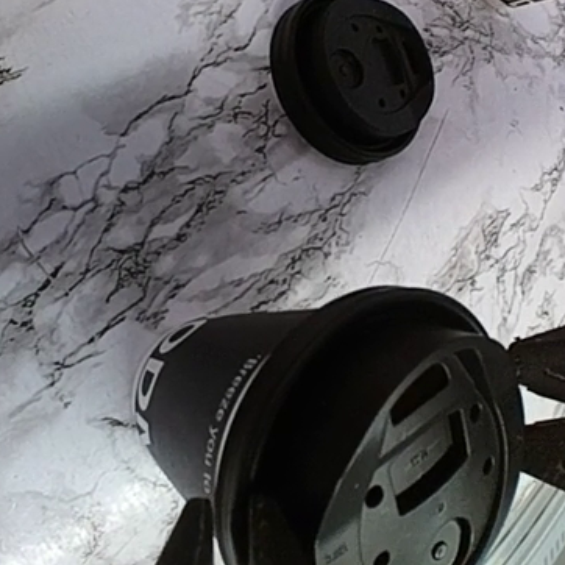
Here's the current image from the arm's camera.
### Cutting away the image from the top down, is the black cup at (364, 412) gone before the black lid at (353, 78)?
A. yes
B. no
B.

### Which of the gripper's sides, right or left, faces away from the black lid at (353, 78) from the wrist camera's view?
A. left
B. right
A.

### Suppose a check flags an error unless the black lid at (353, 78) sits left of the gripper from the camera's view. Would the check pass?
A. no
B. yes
A.

